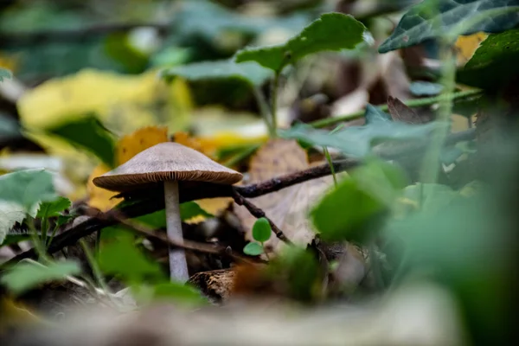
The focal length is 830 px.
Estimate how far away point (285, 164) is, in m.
0.350
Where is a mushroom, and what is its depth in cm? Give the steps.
Position in the image: (171, 175)
Endpoints: (150, 147), (187, 278)
Size in pixels = √((187 - 150)² + (278 - 147)²) = 136 px
True size ≈ 4.5 cm
Distance from the camera = focal length · true size / size in pixels = 830 · 4.5 / 136 = 27.5 cm
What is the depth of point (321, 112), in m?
0.505
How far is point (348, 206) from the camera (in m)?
0.200
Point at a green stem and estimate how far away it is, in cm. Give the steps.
Position in the image: (408, 103)
Endpoints: (308, 124), (479, 91)
Size in pixels = √((479 - 308)² + (124 - 91)²) = 174 px
True size ≈ 6.9 cm
Distance from the camera = focal length · true size / size in pixels = 830 · 6.9 / 174 = 32.9 cm
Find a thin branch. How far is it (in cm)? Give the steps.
Position in the image: (164, 238)
Endpoints: (83, 208), (253, 262)
Size in pixels = √((253 - 83)² + (262 - 208)²) = 178 px
True size ≈ 5.6 cm
Distance from the camera = focal length · true size / size in pixels = 830 · 5.6 / 178 = 26.1 cm
